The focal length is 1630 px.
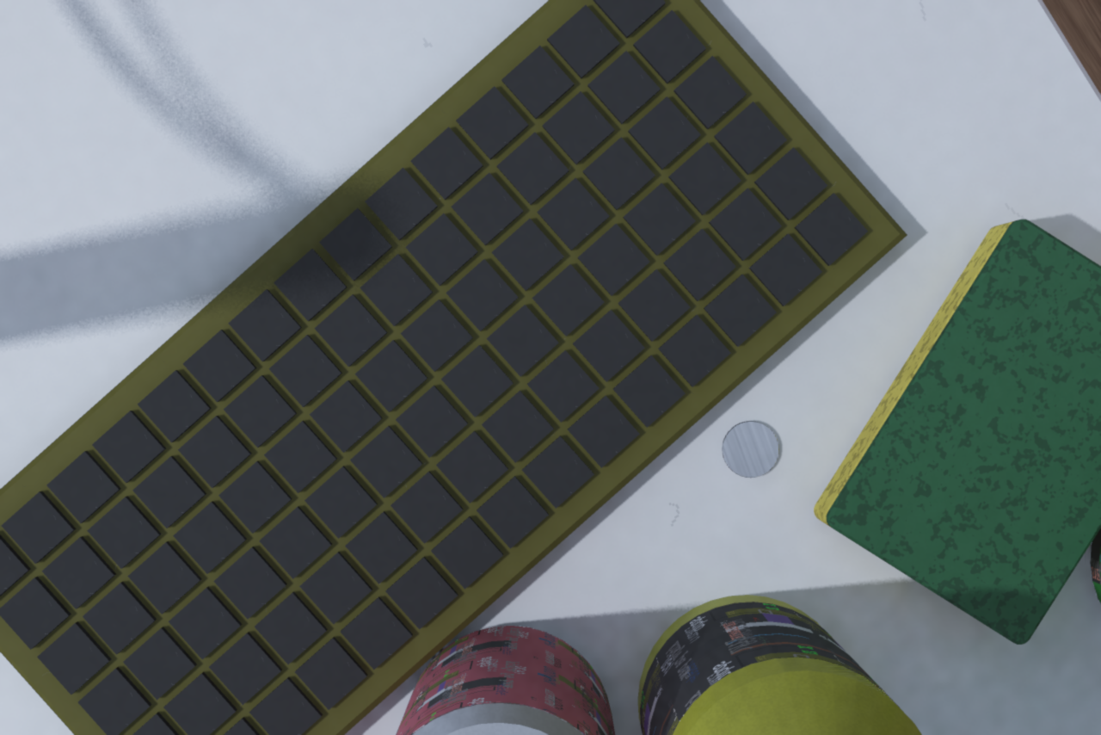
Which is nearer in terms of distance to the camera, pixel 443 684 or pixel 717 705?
pixel 717 705

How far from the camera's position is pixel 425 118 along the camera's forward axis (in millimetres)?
511

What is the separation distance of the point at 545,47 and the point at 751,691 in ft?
0.710

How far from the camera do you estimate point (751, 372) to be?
51.4cm

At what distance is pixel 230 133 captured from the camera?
0.525 m

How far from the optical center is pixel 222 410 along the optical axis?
1.681ft

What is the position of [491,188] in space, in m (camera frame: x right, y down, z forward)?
(-0.018, -0.056, 0.508)

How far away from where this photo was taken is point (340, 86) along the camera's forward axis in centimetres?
52.5

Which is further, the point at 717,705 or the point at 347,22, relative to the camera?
the point at 347,22

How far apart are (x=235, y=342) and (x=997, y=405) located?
23.6cm

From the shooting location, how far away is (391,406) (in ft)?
1.671

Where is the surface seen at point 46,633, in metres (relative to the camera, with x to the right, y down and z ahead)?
(-0.158, 0.083, 0.510)

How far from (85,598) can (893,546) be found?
250mm

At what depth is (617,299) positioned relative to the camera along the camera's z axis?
512 millimetres

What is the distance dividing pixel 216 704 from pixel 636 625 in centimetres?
13.5

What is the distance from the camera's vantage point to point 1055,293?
49.5 centimetres

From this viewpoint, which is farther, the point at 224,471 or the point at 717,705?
the point at 224,471
